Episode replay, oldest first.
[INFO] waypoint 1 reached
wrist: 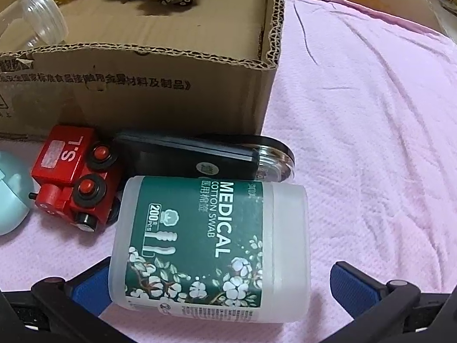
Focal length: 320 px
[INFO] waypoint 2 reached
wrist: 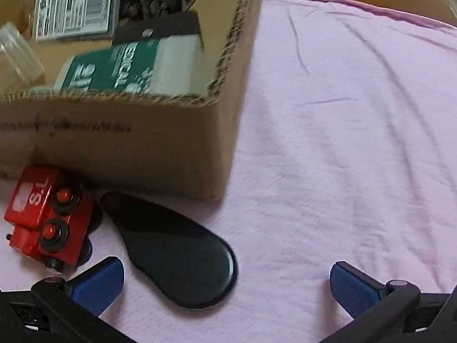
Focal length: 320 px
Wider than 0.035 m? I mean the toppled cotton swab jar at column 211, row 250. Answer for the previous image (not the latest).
Yep
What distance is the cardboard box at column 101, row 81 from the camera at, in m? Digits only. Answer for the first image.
0.14
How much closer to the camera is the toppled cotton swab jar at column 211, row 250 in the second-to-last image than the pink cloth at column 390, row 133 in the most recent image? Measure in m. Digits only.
0.07
